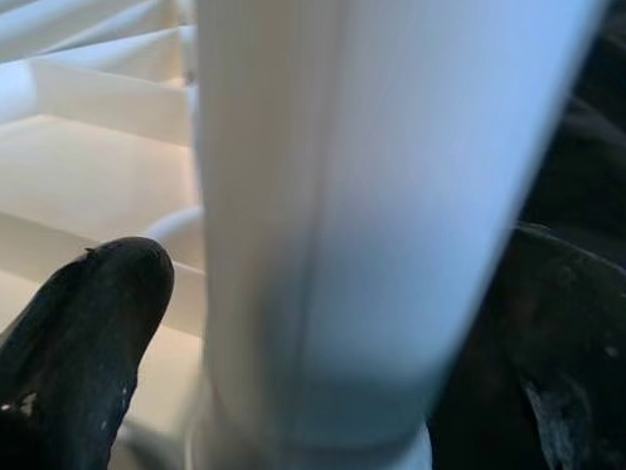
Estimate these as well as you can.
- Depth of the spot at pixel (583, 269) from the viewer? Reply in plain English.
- Roughly 6.7 cm.
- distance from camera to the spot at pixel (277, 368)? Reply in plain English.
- It's 6.5 cm away.
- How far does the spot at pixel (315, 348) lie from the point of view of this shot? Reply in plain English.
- Close to 6.3 cm.
